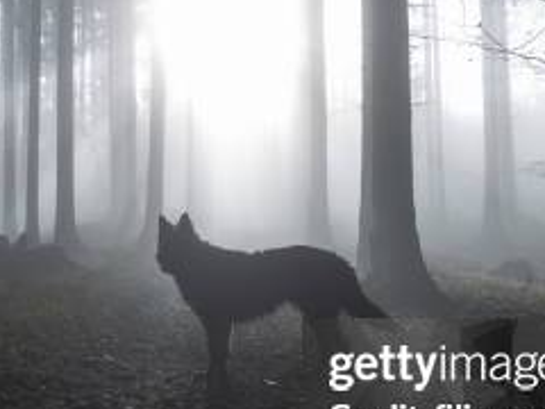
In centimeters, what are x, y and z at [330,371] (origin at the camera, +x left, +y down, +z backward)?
(-58, 176, -736)

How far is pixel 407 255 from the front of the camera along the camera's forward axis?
1245 centimetres

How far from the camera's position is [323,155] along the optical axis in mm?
24516

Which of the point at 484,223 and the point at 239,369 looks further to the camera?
the point at 484,223

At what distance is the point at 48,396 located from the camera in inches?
279

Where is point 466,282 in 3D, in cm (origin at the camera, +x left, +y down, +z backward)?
(-372, 157, -1422)

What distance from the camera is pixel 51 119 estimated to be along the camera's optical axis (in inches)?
2123

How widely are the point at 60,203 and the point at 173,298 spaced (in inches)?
372

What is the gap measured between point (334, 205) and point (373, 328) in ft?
113

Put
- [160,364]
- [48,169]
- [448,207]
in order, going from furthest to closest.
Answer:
[48,169]
[448,207]
[160,364]

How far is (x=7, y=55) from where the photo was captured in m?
31.5

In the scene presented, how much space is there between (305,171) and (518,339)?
2592 centimetres

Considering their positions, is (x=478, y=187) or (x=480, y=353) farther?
(x=478, y=187)

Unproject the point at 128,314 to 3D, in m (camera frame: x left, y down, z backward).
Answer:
(2.59, 1.97, -12.10)

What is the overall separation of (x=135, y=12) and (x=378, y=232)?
2401 centimetres

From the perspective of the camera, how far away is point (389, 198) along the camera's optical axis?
41.8ft

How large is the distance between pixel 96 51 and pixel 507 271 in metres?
31.0

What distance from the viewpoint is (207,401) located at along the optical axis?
7.06 meters

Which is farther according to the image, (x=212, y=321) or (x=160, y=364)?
(x=160, y=364)

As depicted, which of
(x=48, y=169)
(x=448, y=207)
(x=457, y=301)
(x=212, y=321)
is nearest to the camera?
(x=212, y=321)

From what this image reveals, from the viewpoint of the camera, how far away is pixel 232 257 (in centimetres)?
731

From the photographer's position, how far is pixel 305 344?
26.5 feet

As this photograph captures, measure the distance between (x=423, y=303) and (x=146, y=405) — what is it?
6087 millimetres
